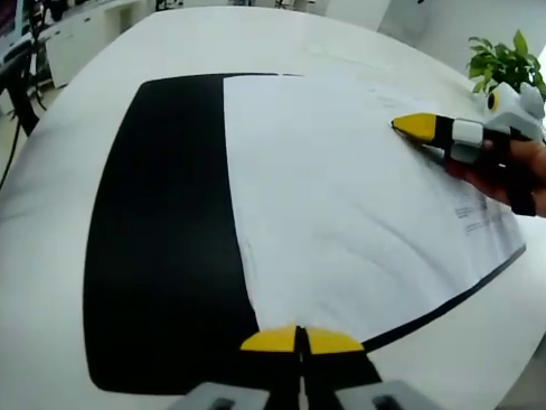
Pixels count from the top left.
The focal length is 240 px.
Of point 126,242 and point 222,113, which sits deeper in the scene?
point 222,113
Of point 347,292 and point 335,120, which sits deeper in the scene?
point 335,120
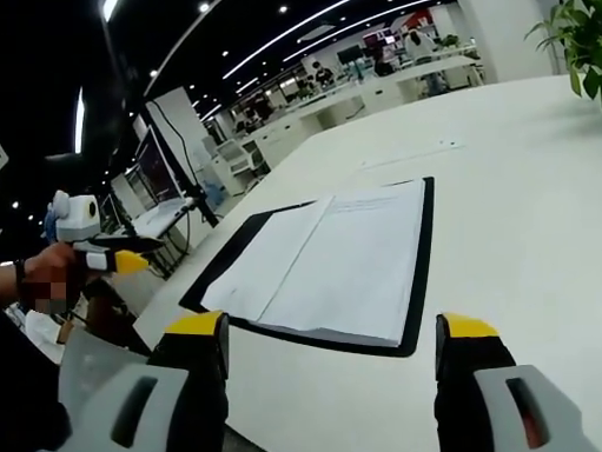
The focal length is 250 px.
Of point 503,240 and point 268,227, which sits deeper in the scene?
point 268,227
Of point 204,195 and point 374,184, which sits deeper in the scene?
point 204,195
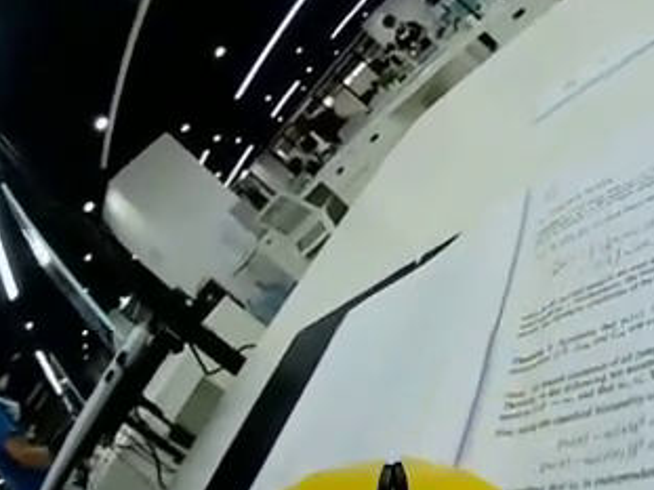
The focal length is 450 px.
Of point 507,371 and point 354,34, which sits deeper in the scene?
point 354,34
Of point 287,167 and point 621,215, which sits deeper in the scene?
point 287,167
